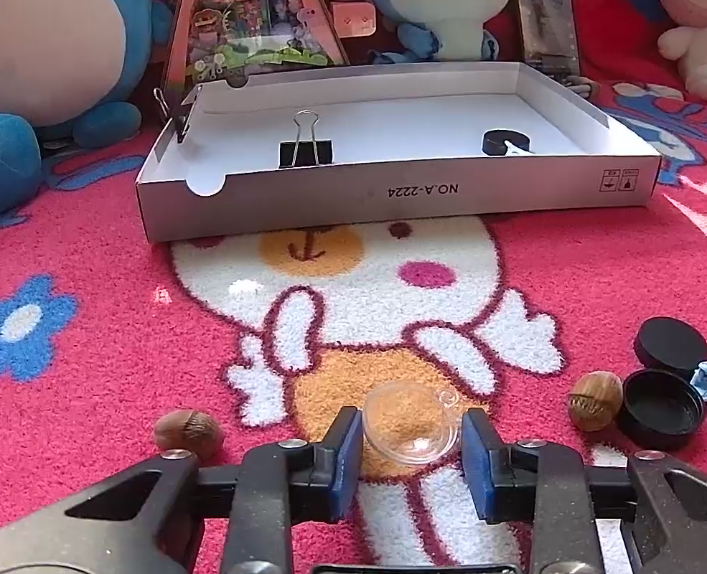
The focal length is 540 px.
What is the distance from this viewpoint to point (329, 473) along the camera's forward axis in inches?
4.05

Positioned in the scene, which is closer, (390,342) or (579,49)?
(390,342)

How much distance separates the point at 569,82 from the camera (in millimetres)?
522

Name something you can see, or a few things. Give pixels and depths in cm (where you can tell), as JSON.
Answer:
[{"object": "grey box", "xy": [398, 194], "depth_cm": 27.1}, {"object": "clear dome", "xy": [412, 427]}]

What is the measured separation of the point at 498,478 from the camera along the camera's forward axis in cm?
9.7

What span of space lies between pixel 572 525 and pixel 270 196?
22.3cm

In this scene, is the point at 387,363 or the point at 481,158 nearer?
the point at 387,363

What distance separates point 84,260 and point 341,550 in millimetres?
209

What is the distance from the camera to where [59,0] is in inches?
13.13

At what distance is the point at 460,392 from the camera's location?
186 millimetres

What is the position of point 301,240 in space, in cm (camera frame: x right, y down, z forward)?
(-2.7, -2.4, 27.0)

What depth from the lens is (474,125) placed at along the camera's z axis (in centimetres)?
40.2

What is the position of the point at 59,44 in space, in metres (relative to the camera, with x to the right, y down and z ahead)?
(-0.238, -0.188, 0.346)

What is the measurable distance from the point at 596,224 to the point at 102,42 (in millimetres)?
389

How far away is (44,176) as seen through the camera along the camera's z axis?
0.370 metres

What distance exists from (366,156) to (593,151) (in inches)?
6.38

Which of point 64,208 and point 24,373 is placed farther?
point 64,208

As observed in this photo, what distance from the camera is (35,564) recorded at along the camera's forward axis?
0.056 metres
